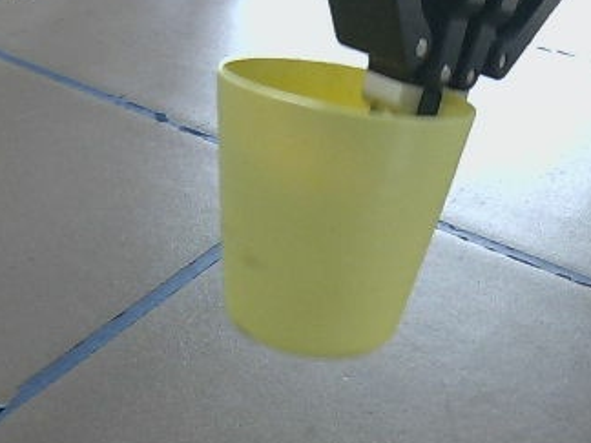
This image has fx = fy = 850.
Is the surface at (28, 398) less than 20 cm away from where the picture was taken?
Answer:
No.
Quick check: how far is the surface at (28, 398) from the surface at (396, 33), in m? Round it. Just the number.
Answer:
0.24
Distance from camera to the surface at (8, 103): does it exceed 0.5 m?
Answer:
Yes.
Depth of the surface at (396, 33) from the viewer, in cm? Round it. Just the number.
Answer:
25
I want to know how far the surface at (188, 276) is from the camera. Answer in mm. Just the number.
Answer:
478
